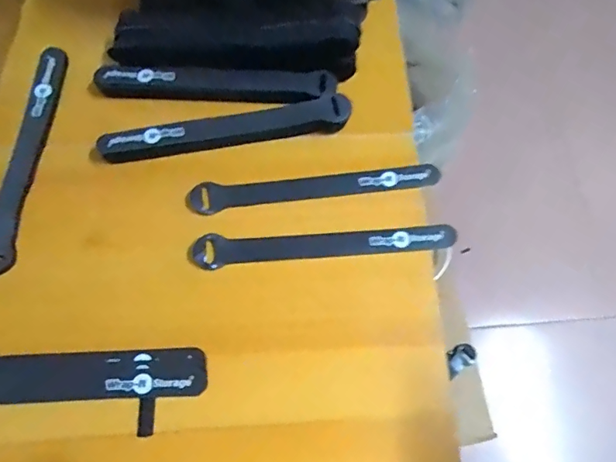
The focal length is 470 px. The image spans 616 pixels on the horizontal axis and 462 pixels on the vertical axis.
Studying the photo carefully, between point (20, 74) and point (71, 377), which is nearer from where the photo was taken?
point (71, 377)

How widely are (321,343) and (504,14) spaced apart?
1.209 metres

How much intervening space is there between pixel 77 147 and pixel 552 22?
49.44 inches

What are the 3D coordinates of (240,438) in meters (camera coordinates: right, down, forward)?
(-0.045, 0.140, 0.318)

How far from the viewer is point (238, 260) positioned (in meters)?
0.365

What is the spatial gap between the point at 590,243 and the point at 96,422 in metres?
1.214

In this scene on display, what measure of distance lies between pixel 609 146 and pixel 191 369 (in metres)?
1.249

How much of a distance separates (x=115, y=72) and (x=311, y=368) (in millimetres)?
303

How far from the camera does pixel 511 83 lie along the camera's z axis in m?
1.213

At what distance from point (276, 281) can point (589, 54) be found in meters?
1.259

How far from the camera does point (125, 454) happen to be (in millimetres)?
316

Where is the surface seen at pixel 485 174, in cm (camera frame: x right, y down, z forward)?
(47.6, -15.2, 122.6)

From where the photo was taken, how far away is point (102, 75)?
1.363 ft

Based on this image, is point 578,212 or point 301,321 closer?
point 301,321

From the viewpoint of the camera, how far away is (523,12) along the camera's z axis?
3.980 ft

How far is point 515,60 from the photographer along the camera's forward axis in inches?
47.88

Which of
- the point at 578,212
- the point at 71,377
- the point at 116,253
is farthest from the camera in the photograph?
the point at 578,212

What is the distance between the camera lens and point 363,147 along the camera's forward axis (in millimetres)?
387

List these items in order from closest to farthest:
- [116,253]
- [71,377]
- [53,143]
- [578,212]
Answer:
1. [71,377]
2. [116,253]
3. [53,143]
4. [578,212]

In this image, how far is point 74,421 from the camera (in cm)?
32.3

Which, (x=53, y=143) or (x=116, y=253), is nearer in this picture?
(x=116, y=253)

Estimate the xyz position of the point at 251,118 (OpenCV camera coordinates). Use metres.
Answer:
(-0.046, -0.093, 0.387)

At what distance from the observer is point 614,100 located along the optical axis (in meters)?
1.188
